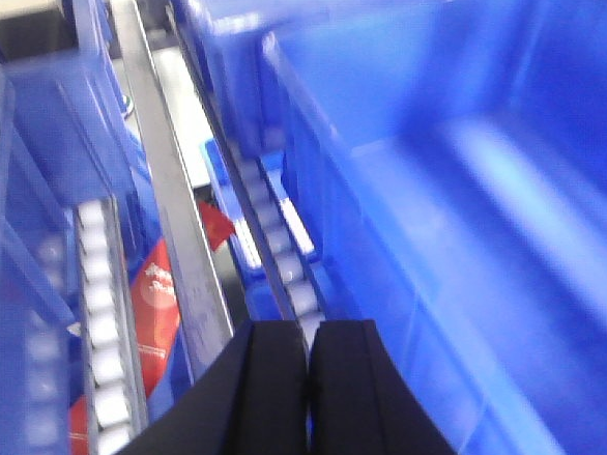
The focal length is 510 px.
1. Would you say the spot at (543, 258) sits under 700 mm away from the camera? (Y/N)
Y
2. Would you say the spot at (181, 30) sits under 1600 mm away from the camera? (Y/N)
Y
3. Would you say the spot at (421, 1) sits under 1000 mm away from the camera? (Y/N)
Y
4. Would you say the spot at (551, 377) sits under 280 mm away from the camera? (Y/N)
N
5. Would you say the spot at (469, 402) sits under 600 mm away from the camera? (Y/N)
Y
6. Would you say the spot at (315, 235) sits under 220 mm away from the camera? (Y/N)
N
